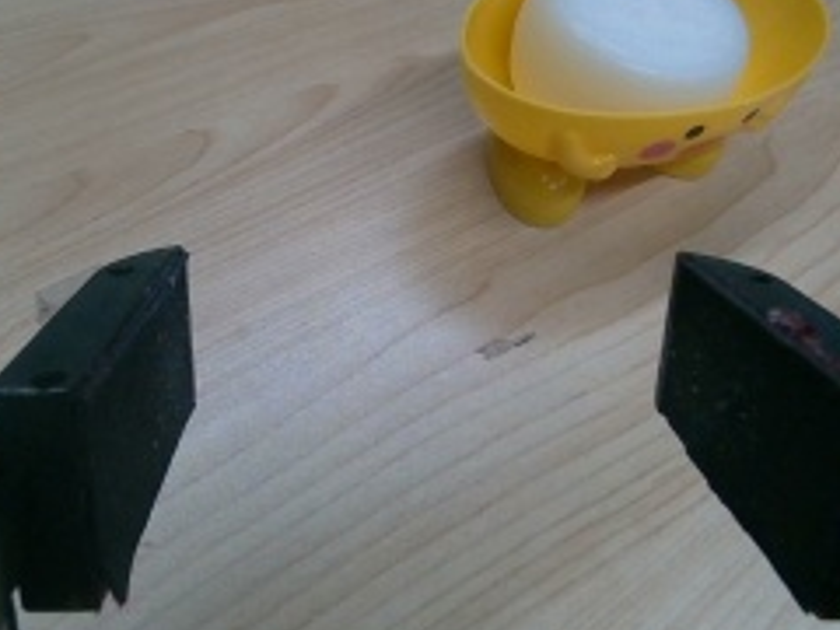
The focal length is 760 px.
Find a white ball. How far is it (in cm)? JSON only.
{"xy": [628, 29], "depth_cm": 20.8}
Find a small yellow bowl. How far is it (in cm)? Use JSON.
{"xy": [558, 148], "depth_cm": 21.3}
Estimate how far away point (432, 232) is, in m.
0.243
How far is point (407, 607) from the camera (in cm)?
18.0
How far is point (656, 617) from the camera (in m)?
0.185
